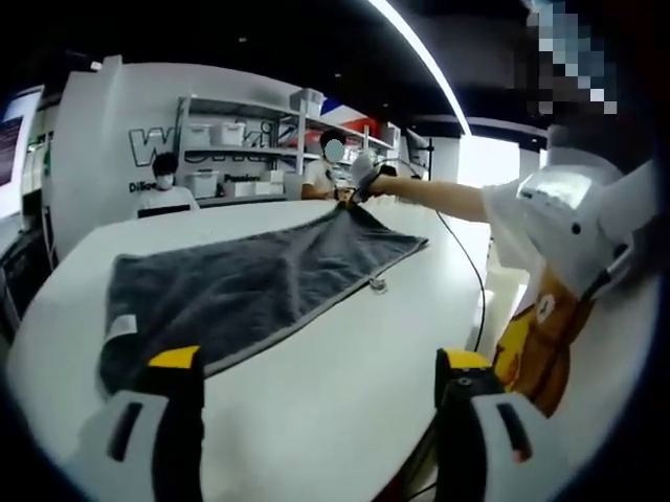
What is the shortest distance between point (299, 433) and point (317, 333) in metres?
0.112

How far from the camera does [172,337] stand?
0.159m

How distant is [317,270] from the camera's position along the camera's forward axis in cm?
33.4

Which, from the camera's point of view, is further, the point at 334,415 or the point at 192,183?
the point at 192,183

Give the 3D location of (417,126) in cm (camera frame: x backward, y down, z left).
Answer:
(-493.8, -339.6, -236.9)

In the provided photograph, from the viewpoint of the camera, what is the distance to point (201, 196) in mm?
1950

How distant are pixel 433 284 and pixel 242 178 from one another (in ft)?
9.006

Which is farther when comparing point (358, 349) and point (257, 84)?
point (257, 84)

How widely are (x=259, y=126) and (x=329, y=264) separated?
3138 millimetres

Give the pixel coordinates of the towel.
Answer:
(251, 283)

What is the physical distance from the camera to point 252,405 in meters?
0.119

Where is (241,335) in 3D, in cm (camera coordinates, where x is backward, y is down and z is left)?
(-18.5, 7.9, 8.3)

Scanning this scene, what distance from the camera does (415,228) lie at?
0.789 meters

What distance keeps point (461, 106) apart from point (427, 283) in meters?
5.125

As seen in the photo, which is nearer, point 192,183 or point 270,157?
point 192,183

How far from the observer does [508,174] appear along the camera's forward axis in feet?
12.965

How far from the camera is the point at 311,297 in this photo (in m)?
0.261

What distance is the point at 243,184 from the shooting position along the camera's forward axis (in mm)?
2295
